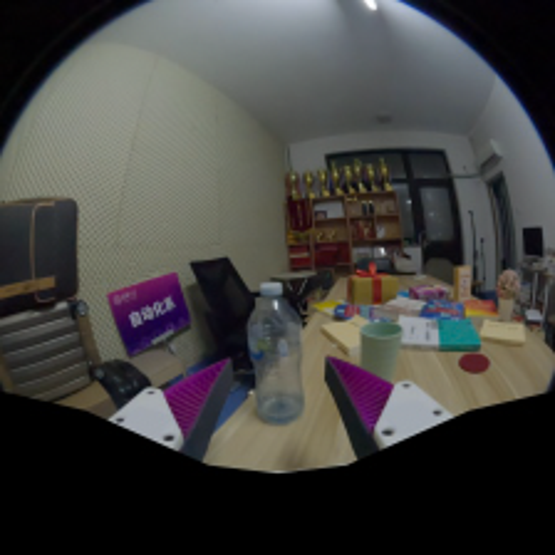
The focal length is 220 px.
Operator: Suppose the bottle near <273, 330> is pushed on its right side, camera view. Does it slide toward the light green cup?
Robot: No.
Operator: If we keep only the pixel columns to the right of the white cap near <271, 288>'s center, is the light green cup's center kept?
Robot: Yes.
